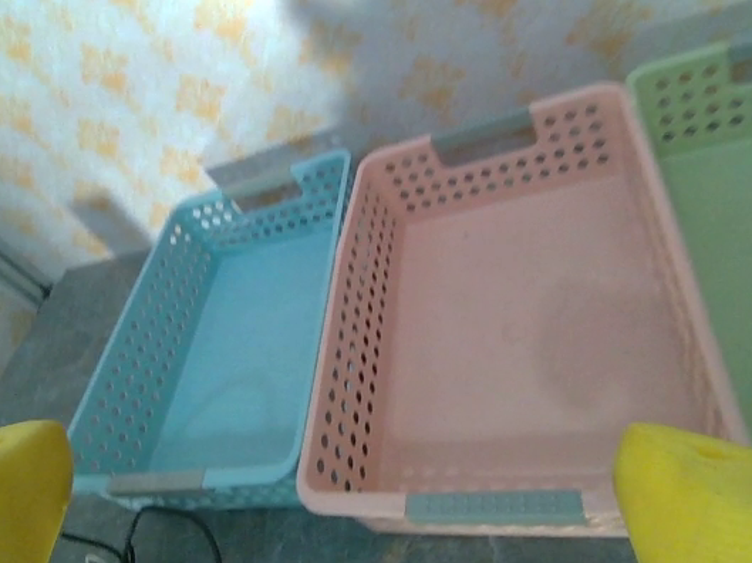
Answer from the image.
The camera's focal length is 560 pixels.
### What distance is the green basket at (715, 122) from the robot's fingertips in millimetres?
435 mm

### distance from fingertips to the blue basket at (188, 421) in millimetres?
425 mm

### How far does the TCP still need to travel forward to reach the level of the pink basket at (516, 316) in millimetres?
266 mm

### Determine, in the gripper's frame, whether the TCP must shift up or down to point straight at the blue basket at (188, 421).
Down

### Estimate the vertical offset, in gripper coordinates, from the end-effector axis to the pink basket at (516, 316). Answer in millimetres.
Down 151 mm

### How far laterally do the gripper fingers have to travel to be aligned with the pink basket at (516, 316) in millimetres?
Right 126 mm

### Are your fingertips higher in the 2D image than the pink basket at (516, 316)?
No

